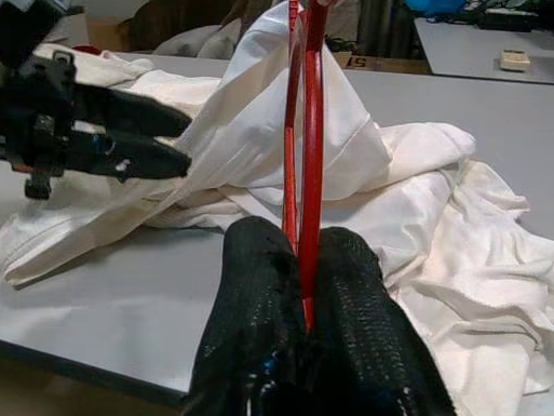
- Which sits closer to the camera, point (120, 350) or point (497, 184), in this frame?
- Point (120, 350)
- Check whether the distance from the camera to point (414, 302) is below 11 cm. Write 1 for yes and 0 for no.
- 0
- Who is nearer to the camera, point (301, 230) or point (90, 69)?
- Point (301, 230)
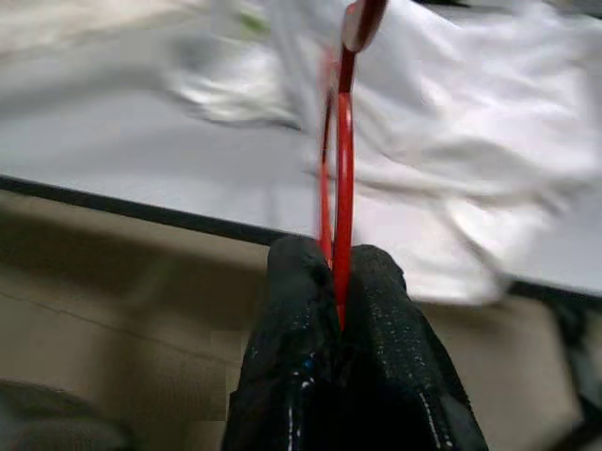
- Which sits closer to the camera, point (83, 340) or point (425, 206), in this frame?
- Point (425, 206)
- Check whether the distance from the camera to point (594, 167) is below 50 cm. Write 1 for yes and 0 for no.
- 1
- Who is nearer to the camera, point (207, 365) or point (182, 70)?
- Point (182, 70)
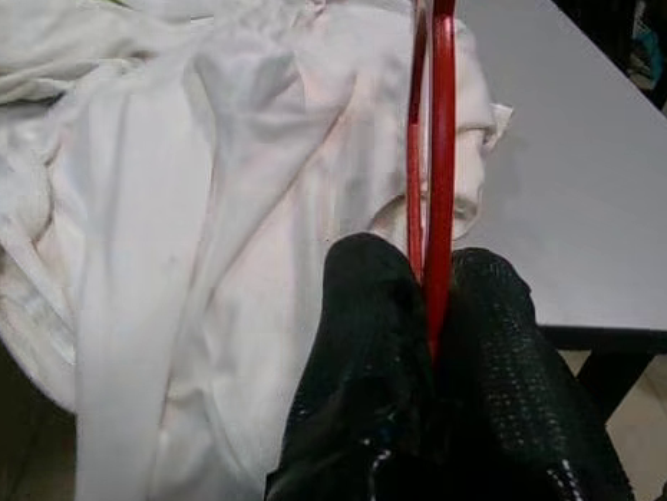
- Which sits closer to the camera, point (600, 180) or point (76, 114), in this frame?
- Point (76, 114)
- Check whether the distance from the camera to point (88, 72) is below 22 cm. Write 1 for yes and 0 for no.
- 0
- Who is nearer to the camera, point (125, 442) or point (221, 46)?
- Point (125, 442)
